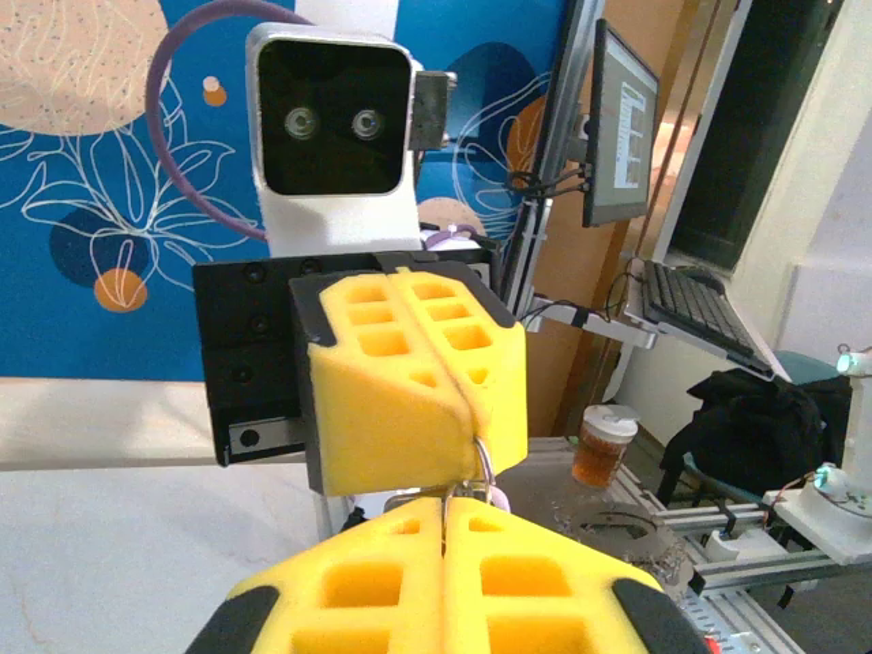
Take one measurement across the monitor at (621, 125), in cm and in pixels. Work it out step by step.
Physical span ≈ 22.1 cm
Opposite edges: (614, 220), (628, 47)
Span in pixels = √((628 - 614)² + (220 - 47)²) = 174 px
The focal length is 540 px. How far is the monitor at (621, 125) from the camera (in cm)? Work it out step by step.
Distance = focal length × physical span / span in pixels = 540 × 22.1 / 174 = 68.6 cm
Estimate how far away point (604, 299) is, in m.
1.16
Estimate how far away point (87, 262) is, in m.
0.68
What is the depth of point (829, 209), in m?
1.97
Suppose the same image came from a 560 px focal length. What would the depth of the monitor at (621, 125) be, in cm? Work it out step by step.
Distance = focal length × physical span / span in pixels = 560 × 22.1 / 174 = 71.1 cm
